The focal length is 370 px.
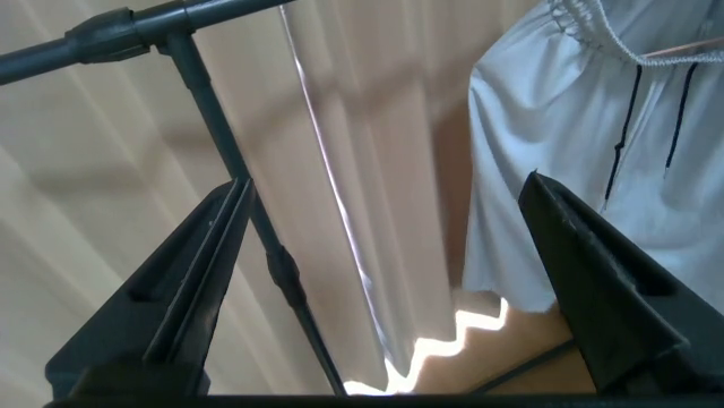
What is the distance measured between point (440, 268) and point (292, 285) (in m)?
0.57

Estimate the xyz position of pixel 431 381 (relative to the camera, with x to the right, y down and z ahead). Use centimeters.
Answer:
(21.3, 51.5, 107.0)

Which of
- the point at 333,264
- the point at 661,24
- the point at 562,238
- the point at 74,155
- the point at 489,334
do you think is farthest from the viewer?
the point at 489,334

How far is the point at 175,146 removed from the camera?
0.51 m

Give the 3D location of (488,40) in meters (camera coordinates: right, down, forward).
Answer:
(0.210, -0.263, 0.596)

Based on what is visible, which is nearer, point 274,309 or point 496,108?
point 496,108

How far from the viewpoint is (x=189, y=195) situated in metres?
0.55

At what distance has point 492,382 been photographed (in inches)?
40.88

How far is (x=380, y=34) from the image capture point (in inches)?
21.01

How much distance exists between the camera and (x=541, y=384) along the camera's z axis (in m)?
1.00

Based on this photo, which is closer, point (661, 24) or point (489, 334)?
point (661, 24)

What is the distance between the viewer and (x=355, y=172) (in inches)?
23.81

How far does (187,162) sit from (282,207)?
6.40 inches

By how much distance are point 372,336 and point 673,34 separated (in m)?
0.76

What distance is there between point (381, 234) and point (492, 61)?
0.38 meters

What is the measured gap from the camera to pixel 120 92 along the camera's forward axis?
450mm

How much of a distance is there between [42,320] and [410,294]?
26.65 inches

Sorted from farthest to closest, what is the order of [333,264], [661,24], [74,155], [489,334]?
[489,334]
[333,264]
[74,155]
[661,24]

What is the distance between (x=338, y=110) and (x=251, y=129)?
0.13 m

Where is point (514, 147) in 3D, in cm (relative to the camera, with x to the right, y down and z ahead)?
(20.2, -7.2, 47.9)

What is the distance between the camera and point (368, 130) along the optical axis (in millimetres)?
611

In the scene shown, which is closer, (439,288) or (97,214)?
(97,214)

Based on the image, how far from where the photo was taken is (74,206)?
502mm
